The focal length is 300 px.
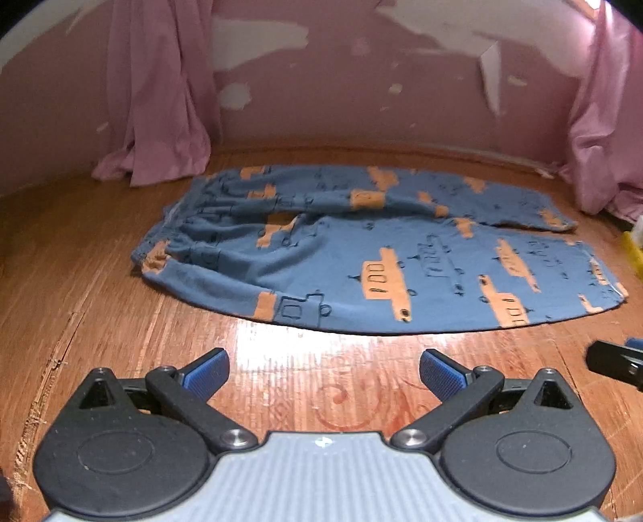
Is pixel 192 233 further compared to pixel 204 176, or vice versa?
pixel 204 176

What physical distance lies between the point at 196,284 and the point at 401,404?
200 mm

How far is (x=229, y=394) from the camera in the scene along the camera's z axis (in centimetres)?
19.2

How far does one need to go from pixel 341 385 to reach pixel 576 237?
504 millimetres

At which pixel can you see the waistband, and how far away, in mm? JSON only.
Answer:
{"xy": [160, 245], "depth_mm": 293}

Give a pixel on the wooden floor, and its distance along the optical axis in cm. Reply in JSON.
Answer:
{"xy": [100, 313], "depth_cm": 22.9}

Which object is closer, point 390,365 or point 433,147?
point 390,365

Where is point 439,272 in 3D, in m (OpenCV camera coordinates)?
(0.118, -0.006, 0.296)

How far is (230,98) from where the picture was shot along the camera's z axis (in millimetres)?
532

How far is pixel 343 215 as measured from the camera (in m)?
0.361

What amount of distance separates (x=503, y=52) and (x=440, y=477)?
0.825 meters

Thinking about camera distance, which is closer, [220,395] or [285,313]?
[220,395]

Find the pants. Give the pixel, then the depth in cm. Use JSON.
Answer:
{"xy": [361, 249], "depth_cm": 31.7}

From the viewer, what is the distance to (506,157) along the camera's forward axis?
643mm

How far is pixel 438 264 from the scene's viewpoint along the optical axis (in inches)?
12.06

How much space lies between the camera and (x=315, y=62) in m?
0.502

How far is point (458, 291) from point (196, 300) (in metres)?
0.249

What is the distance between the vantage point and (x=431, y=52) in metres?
0.488

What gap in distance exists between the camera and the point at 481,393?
0.074 metres

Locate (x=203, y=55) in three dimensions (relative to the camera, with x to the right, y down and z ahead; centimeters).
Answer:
(-23.6, -42.9, 41.8)
